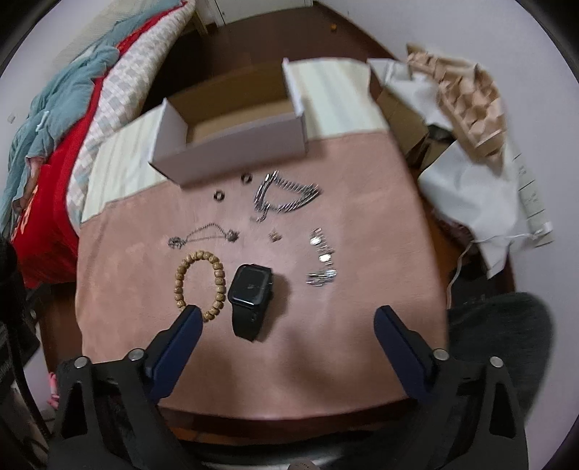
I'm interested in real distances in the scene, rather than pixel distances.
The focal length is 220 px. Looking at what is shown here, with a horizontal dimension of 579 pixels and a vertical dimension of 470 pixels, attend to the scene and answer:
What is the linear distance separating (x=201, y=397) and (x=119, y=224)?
0.28 metres

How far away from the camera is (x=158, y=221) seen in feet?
0.89

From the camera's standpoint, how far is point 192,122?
0.966 feet

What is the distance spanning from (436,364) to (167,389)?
4.08 inches

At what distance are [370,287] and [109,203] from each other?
427 millimetres

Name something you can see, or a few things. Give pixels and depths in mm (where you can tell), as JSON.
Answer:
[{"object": "pink-covered table", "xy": [354, 325], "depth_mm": 210}, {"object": "open cardboard box", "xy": [231, 145], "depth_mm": 220}, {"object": "black smartwatch", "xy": [250, 295], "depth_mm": 185}, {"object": "thin necklace", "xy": [204, 234]}, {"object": "silver chain bracelet", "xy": [286, 197]}, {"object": "wooden bead bracelet", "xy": [201, 286]}]

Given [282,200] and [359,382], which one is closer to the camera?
[359,382]

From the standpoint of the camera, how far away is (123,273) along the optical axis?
26.5 centimetres

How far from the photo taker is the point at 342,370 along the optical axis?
20.1 centimetres

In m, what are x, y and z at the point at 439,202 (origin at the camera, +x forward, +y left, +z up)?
(0.542, -0.452, 0.129)

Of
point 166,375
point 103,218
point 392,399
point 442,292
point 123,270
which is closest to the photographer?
point 166,375

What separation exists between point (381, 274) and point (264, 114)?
0.27m

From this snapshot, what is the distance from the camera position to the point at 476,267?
0.56 m

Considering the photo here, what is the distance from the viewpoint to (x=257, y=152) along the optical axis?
24.1 centimetres

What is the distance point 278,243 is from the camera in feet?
0.79

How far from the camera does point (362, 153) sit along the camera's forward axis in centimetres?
24.9

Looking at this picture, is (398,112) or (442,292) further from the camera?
(398,112)

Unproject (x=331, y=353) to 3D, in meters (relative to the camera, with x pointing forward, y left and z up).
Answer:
(0.207, -0.045, -0.110)
